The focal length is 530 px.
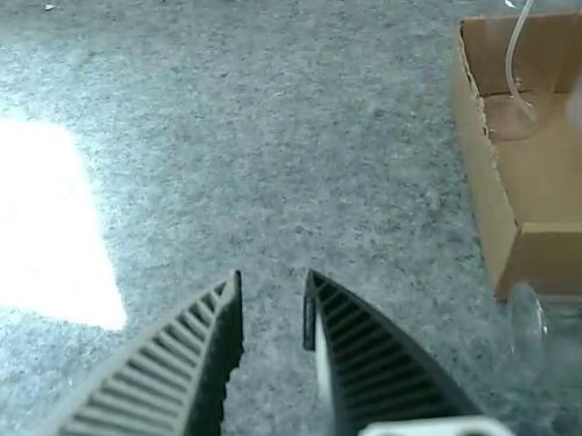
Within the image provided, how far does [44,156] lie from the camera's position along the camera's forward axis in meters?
0.342

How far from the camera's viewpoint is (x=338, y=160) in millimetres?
312

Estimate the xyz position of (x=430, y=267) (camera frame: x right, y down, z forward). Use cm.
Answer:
(6.8, 2.4, 25.8)

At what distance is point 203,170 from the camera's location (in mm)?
319

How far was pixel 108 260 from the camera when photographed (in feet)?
0.923

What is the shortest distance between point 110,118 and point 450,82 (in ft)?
0.743

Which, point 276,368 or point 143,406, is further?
point 276,368

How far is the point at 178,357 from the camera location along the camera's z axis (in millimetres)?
98

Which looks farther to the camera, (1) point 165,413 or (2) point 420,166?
(2) point 420,166

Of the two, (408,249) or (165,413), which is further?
(408,249)

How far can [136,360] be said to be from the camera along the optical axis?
98 mm

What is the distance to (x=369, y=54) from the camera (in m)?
0.381

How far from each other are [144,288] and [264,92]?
16.4 centimetres

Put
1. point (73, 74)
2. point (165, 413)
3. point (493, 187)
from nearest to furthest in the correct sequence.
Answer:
point (165, 413), point (493, 187), point (73, 74)

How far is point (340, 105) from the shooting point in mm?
346

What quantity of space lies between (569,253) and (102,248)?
0.225m

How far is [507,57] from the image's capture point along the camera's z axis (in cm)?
28.9

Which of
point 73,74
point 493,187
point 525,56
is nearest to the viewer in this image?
point 493,187

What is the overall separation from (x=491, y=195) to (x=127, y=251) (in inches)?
7.29

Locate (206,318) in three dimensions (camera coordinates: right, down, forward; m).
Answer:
(-0.018, 0.021, 0.111)

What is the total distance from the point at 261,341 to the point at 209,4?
0.327 m

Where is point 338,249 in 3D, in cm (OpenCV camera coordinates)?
(2.4, 1.6, 27.0)

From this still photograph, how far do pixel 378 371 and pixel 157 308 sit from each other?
0.183m
